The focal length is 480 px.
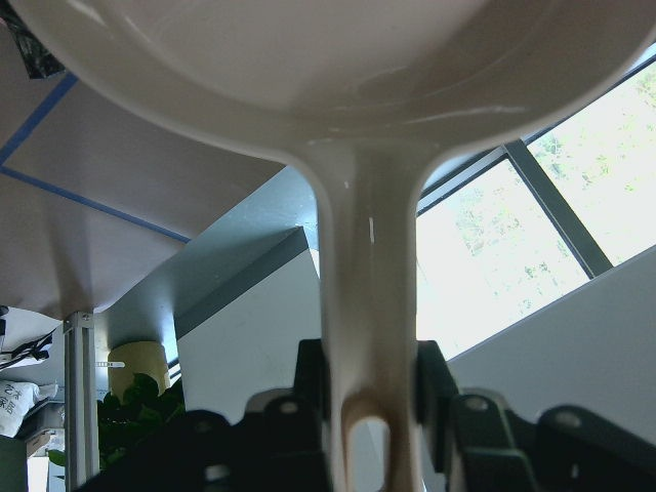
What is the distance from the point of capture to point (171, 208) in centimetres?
58.3

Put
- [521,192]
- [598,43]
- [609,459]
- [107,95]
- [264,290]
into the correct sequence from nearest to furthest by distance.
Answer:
[609,459], [107,95], [598,43], [521,192], [264,290]

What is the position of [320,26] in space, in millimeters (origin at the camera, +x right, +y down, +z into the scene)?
(-6, -82, 178)

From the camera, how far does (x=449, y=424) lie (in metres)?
0.110

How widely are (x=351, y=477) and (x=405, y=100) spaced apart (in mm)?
138

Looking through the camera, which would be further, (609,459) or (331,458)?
(331,458)

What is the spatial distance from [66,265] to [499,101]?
60.8 centimetres

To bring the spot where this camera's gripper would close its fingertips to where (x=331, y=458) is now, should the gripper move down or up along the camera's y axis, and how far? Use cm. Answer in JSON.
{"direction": "down", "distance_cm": 2.5}

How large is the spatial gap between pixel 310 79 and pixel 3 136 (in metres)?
0.392

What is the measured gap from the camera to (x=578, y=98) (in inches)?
5.69

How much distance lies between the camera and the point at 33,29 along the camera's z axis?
12.4 cm

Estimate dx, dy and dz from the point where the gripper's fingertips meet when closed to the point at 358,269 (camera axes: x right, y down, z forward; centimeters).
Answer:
(-0.5, -3.1, -1.5)

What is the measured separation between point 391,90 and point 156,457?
0.152m

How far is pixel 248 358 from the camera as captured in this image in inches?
80.31

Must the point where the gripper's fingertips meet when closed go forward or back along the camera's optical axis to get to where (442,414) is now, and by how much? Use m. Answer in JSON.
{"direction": "back", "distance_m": 0.041}

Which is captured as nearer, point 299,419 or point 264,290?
point 299,419

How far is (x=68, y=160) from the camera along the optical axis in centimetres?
48.2

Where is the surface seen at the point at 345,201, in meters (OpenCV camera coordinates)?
(0.003, -0.013, 0.147)

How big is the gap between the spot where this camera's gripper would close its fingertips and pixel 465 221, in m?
1.953

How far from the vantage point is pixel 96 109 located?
0.446 meters

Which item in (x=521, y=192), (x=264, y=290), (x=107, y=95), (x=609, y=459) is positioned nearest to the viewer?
(x=609, y=459)

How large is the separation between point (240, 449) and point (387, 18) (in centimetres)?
15.4

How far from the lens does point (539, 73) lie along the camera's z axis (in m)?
0.166

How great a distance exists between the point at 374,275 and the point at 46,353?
0.969 metres

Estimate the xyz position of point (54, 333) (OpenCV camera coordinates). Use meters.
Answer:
(-0.515, 0.162, 0.874)

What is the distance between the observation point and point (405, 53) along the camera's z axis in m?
0.185

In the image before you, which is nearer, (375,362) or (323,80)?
(375,362)
